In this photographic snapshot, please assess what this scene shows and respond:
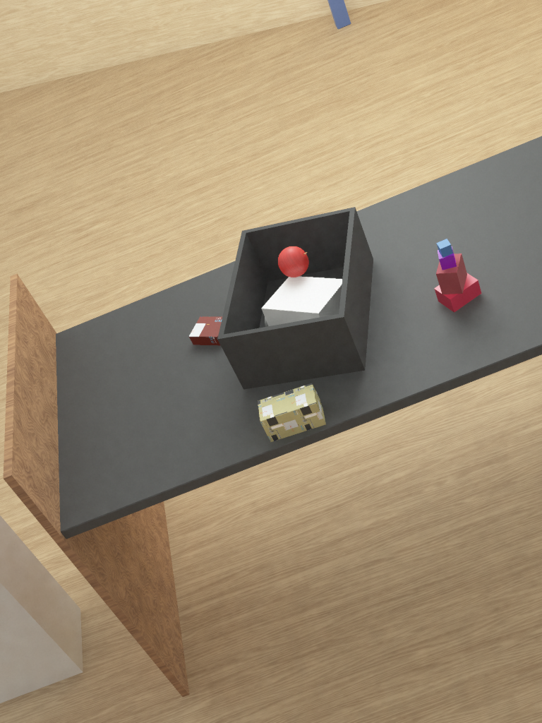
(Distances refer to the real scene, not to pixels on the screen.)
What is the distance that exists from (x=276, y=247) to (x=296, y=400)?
0.532m

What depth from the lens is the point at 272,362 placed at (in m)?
2.300

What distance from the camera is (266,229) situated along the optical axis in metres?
2.517

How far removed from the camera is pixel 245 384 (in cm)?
236.4

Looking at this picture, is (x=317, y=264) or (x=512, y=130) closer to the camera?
(x=317, y=264)

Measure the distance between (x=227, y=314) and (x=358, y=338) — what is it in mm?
310

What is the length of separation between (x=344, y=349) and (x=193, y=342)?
1.565ft

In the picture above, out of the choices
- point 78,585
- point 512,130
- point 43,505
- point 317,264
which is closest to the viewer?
point 43,505

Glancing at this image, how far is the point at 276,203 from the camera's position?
4303mm

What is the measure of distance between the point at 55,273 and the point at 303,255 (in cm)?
236.9

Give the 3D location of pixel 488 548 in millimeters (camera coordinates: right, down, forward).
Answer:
(594, 513, 2730)

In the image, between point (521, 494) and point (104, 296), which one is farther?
point (104, 296)

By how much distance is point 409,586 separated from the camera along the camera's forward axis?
2731 millimetres

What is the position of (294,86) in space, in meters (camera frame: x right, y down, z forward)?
(0.119, -1.378, 5.001)

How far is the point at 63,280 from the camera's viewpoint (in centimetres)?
445.0

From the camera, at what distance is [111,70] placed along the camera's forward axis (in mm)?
5926

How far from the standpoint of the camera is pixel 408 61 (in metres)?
4.789
